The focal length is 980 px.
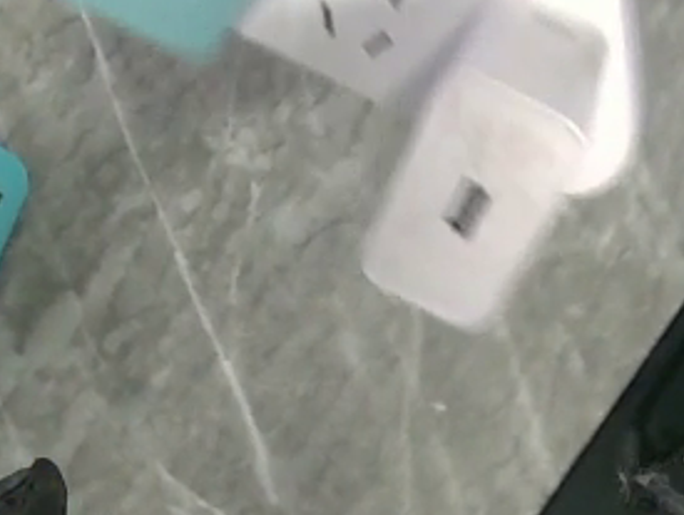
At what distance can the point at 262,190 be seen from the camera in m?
0.371

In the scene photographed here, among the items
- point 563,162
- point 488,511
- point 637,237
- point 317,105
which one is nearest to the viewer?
point 563,162

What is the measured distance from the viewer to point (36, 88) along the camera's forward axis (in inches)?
13.09

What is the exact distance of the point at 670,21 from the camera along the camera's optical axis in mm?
496

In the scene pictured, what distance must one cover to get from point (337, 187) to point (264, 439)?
0.334 feet

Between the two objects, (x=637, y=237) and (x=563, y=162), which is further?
(x=637, y=237)

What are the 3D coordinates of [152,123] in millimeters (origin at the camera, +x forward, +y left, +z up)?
(352, 66, 46)

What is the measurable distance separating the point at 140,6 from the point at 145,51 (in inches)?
5.91

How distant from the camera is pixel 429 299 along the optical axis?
0.202m

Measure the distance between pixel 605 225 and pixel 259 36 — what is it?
0.836 ft

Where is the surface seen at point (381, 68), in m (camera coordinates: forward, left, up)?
(0.252, -0.010, 0.047)

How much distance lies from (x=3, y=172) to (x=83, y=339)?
0.065 m

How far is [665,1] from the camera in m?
0.495

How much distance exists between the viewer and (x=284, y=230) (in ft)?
1.228

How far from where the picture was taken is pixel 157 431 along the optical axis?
1.118 ft

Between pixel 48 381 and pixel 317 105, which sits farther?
pixel 317 105

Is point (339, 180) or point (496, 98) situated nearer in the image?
point (496, 98)

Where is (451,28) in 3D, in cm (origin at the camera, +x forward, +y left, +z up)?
(23.7, -2.6, 5.3)

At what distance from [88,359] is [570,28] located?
0.636 ft

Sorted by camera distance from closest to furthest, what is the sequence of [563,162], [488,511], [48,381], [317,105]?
[563,162]
[48,381]
[317,105]
[488,511]

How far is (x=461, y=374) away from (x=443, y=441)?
0.030m

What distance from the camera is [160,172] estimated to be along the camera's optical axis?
0.351 metres

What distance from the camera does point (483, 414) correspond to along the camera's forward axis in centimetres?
41.4
